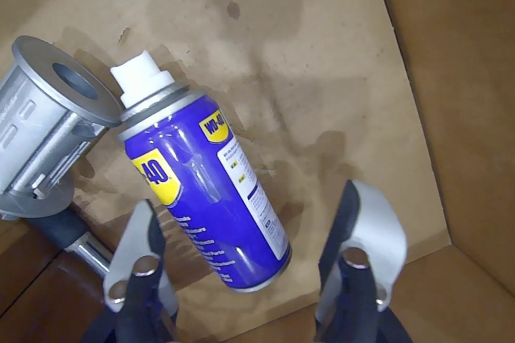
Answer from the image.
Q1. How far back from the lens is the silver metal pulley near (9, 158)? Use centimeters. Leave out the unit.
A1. 9.7

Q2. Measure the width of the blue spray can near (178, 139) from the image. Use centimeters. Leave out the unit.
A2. 4.2

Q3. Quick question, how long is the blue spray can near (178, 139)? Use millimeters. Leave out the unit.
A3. 117

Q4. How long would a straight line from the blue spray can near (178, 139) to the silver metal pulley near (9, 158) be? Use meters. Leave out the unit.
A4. 0.068

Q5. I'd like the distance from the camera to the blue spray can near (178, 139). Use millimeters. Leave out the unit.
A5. 99

